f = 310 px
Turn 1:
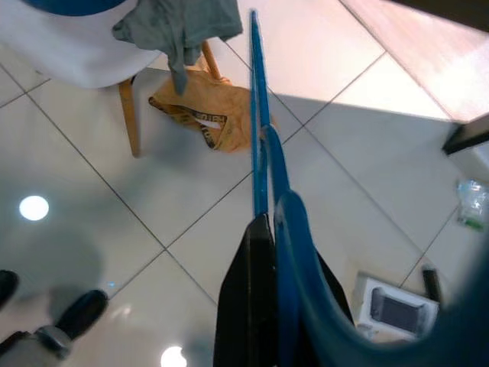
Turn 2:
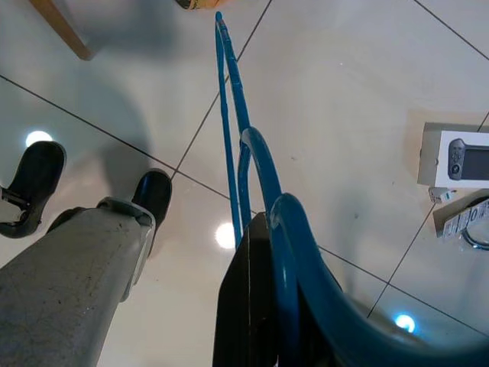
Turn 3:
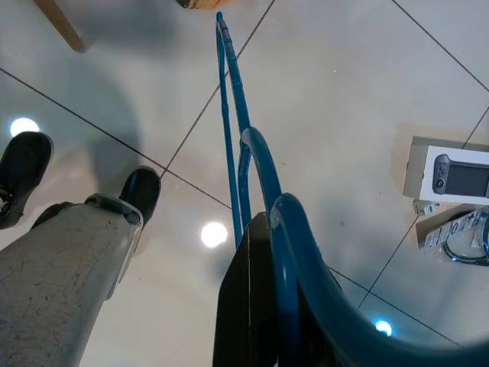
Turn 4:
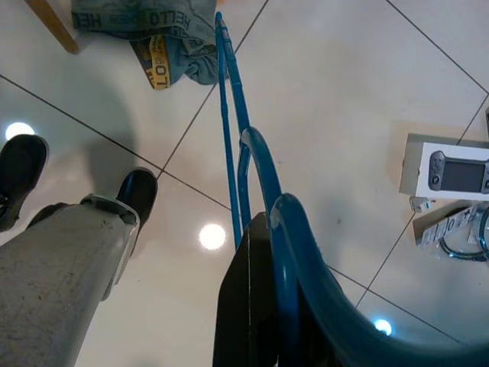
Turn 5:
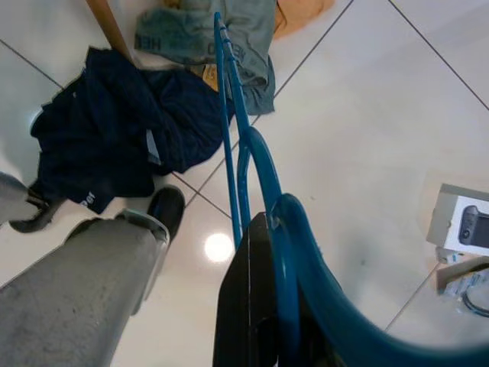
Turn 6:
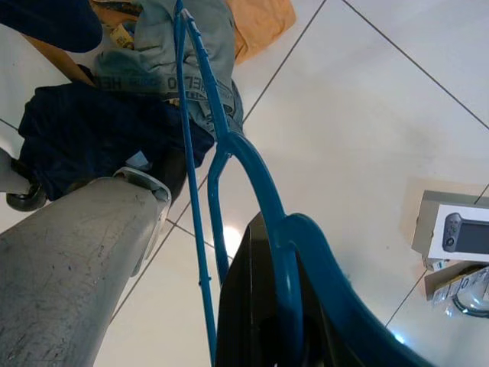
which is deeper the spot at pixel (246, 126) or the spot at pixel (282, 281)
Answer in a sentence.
Between the spot at pixel (246, 126) and the spot at pixel (282, 281), the one lying at greater depth is the spot at pixel (246, 126).
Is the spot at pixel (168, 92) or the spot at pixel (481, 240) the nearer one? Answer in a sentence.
For the spot at pixel (168, 92) versus the spot at pixel (481, 240), closer to the camera is the spot at pixel (168, 92).
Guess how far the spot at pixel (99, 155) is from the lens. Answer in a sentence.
Seen from the camera, the spot at pixel (99, 155) lies at a depth of 21.3 inches.
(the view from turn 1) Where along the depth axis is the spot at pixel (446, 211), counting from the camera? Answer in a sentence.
The spot at pixel (446, 211) sits 38.9 inches from the camera.
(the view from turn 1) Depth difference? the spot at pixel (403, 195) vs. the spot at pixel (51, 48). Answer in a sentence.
Subtracting the depth of the spot at pixel (51, 48) from that of the spot at pixel (403, 195) gives 20.7 inches.
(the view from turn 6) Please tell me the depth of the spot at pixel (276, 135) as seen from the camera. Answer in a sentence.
The estimated depth of the spot at pixel (276, 135) from the camera is 25.6 inches.
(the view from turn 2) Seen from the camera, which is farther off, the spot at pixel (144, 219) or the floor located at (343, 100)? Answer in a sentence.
Seen from the camera, of the spot at pixel (144, 219) and the floor located at (343, 100) the further one is the floor located at (343, 100).
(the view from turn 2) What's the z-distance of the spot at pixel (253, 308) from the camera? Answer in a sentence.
The spot at pixel (253, 308) sits 2.5 inches from the camera.
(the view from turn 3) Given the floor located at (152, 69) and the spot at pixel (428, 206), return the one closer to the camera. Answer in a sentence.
Between the floor located at (152, 69) and the spot at pixel (428, 206), the one more in the foreground is the floor located at (152, 69).
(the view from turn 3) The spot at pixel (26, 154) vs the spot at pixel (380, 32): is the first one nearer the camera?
Yes
